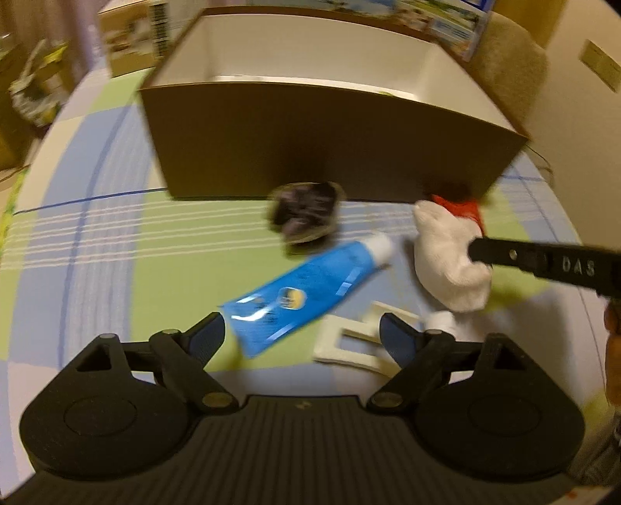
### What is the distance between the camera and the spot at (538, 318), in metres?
~0.23 metres

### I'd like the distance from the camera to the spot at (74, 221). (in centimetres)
~23 centimetres

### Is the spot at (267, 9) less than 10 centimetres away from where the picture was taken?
No

